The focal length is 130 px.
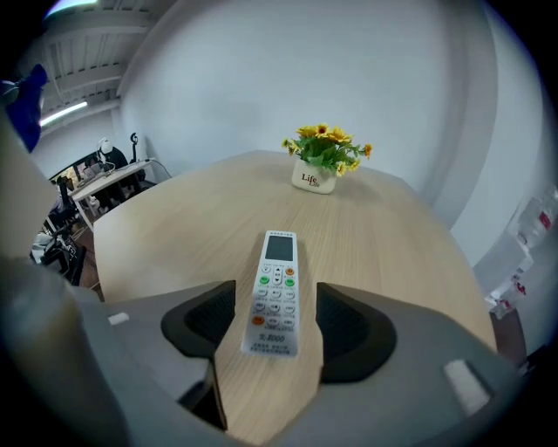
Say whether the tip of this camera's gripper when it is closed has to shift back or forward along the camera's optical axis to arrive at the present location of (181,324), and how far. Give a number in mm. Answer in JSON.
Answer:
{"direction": "back", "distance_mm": 69}

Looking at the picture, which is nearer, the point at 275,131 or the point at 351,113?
the point at 351,113

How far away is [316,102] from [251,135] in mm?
459

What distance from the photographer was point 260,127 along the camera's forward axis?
2.440 ft

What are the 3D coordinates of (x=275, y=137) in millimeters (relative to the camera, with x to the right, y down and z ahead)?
(-22, -513, 742)

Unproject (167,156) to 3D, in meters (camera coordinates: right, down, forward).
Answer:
(-1.429, -0.807, 1.287)

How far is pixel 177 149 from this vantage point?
3.804 feet

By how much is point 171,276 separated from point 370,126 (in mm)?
883

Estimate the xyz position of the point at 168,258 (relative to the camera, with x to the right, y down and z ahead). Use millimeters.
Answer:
(-147, 52, 140)

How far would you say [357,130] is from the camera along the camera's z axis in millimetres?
545

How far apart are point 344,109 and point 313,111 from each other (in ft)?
0.55

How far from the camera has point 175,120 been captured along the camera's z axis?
96.9 centimetres

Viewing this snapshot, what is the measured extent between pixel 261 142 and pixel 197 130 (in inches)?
27.44

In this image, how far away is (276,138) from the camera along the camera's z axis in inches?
29.30

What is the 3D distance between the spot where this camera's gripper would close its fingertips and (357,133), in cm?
79.2

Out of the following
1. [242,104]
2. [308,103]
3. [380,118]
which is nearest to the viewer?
[380,118]

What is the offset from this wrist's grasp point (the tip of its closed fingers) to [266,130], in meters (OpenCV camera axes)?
(-0.076, -0.620, 0.634)

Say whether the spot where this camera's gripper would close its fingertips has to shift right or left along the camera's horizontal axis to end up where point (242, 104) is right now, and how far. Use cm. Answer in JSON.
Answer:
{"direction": "left", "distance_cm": 23.6}

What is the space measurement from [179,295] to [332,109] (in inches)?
33.45

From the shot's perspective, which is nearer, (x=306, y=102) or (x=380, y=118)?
(x=380, y=118)

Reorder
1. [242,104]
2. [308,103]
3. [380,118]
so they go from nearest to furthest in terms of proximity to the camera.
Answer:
[380,118] → [308,103] → [242,104]

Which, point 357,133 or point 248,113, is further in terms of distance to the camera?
point 248,113

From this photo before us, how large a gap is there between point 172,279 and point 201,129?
4.237 ft

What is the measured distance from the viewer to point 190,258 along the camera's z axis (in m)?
0.15

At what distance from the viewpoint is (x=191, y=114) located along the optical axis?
0.87m

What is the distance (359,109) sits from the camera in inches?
18.89

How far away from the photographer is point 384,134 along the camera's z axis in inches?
19.33
